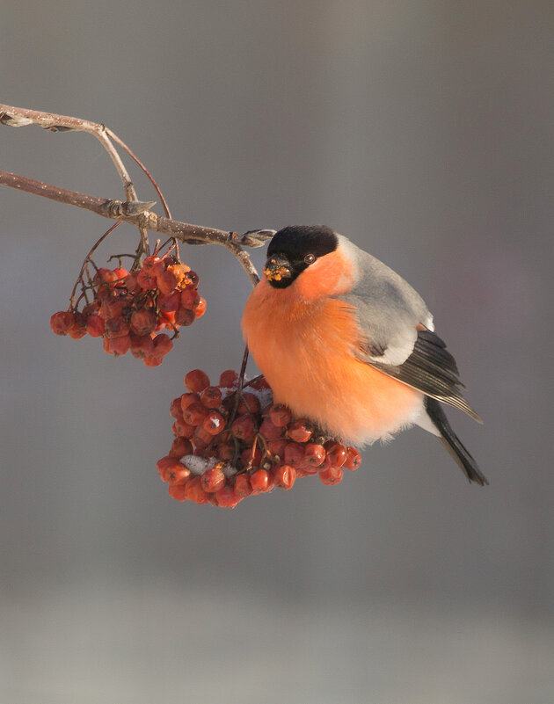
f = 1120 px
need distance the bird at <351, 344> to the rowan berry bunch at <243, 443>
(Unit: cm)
6 cm
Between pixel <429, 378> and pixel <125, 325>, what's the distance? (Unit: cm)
14 cm
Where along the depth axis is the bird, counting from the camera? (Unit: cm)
49 cm
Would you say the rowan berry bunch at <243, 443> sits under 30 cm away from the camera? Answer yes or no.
no
